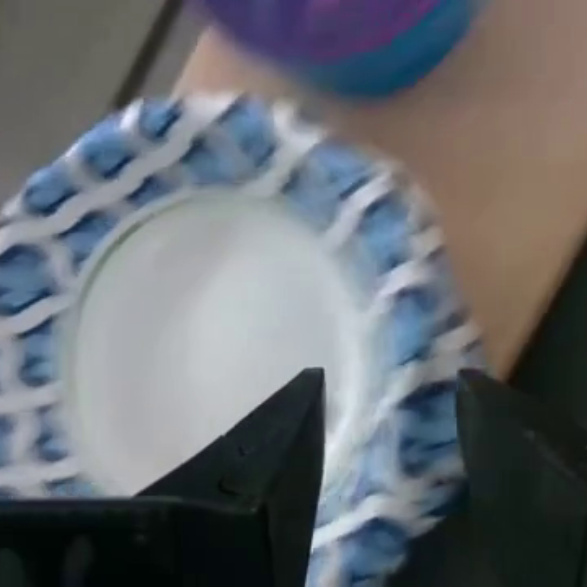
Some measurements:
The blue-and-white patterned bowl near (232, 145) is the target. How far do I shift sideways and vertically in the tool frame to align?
Left by 5.3cm, then up by 4.2cm.

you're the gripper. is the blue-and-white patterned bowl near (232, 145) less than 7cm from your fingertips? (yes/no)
No.

